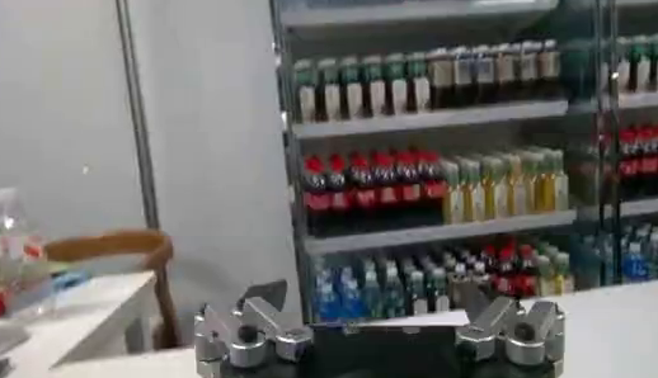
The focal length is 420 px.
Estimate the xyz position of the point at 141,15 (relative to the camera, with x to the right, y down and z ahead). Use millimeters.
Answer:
(-772, -717, 1752)

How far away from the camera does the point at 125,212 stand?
1850 mm

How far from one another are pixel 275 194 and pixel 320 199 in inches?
23.23

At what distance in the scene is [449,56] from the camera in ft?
4.280

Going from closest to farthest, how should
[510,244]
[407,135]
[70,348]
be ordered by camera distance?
[70,348]
[510,244]
[407,135]

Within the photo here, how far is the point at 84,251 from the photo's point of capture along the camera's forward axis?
1.540 meters

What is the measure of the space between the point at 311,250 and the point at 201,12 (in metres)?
1.139

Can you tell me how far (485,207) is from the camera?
1345 mm

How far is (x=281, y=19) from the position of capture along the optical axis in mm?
1124

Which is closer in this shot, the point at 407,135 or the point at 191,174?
the point at 407,135

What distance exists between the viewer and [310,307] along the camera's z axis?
1.317 meters

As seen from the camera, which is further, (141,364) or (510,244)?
(510,244)

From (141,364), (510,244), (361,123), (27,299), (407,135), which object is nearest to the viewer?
(141,364)

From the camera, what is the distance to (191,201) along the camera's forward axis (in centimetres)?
185.4

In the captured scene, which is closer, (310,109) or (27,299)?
(27,299)

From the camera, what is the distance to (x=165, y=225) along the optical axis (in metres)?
1.866

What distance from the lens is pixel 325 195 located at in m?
1.301

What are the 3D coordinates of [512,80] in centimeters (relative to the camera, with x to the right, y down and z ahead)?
(59.3, -35.0, 131.9)

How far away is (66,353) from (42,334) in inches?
4.49

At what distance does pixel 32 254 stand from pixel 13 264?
0.093 feet

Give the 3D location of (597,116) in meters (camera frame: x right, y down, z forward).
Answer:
(0.809, -0.220, 1.216)

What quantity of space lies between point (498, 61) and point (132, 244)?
142.5 cm

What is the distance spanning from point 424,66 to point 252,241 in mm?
1060
